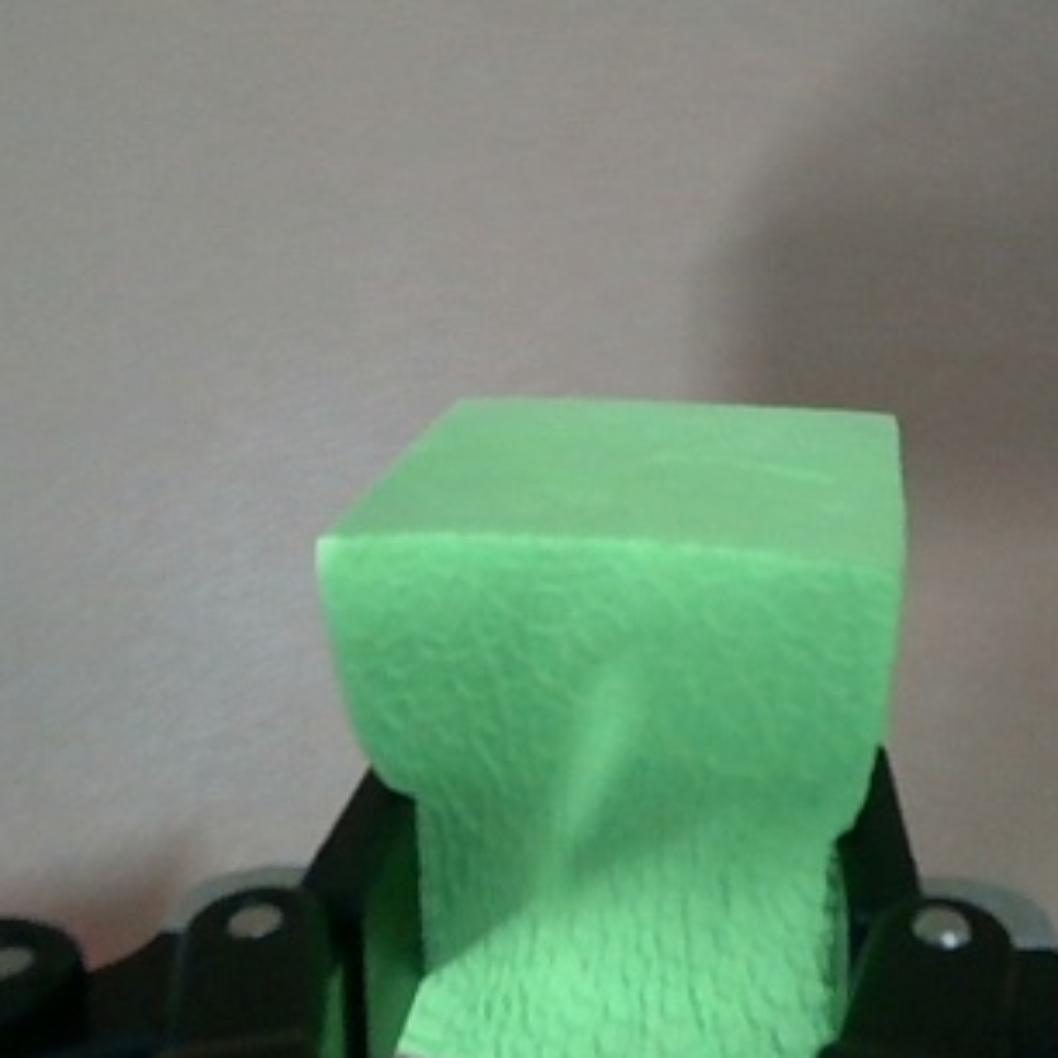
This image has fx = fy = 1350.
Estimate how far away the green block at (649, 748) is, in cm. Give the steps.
True size ≈ 5.2 cm
Endpoints: (362, 734), (873, 760)
Size in pixels = √((873 − 362)² + (760 − 734)²) = 512 px
Depth = focal length × true size ÷ size in pixels = 1350 × 5.2 ÷ 512 = 13.7 cm
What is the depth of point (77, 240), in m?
0.26
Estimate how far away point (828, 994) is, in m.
0.14
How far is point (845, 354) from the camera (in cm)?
25.1
